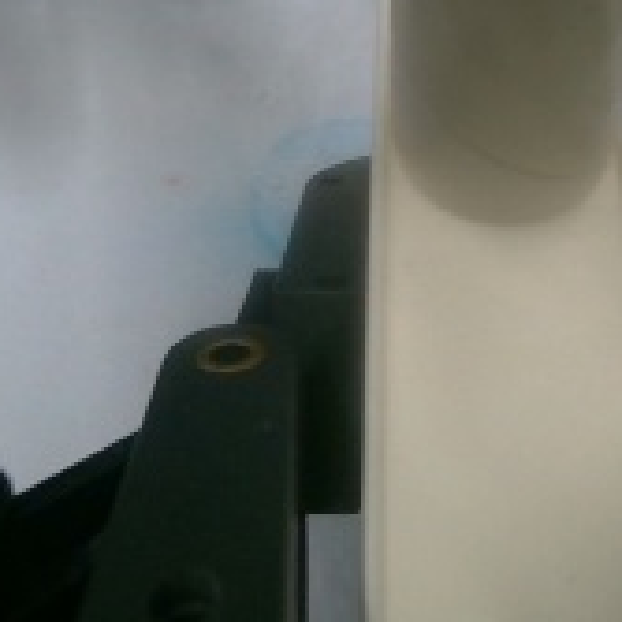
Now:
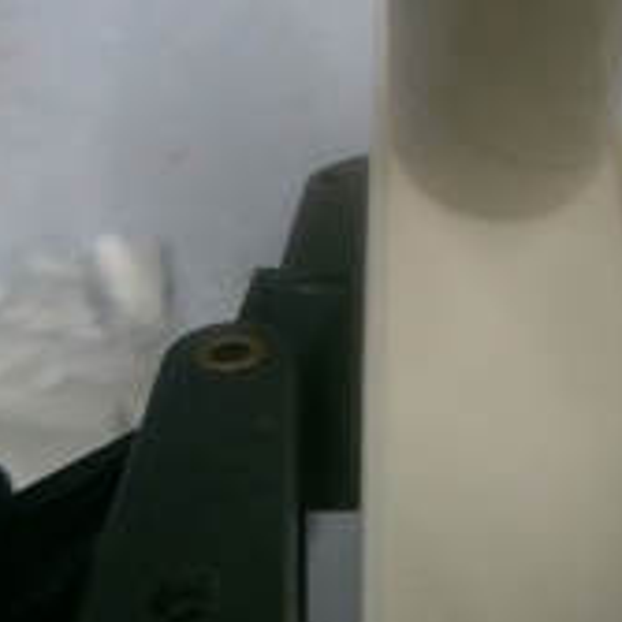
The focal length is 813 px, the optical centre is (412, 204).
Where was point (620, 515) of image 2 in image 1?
moved
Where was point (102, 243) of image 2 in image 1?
hidden
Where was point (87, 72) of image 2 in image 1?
hidden
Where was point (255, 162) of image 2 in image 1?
out of view
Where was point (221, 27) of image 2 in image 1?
out of view
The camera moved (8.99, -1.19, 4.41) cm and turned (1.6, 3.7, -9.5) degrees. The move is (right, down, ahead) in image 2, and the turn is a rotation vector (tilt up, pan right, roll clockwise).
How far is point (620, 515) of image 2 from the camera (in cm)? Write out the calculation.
Same point in image 1: it moved, so can't triangulate
Estimated depth ~ 6.9 cm
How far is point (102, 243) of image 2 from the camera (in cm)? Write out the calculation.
Same point in image 1: hidden, so can't triangulate
Estimated depth ~ 15.9 cm
